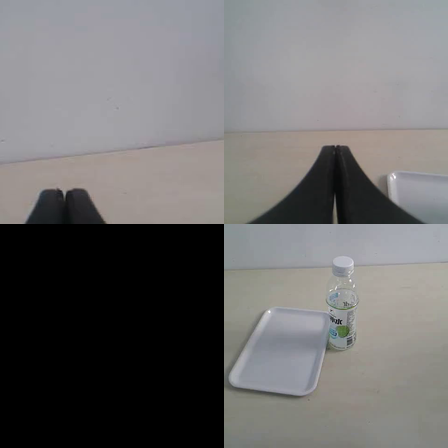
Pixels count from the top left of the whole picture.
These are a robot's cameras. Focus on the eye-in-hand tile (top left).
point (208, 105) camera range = 76.5 centimetres.
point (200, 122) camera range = 77.6 centimetres.
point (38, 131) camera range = 71.4 centimetres.
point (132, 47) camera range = 68.4 centimetres.
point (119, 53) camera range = 68.4 centimetres.
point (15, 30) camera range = 62.7 centimetres.
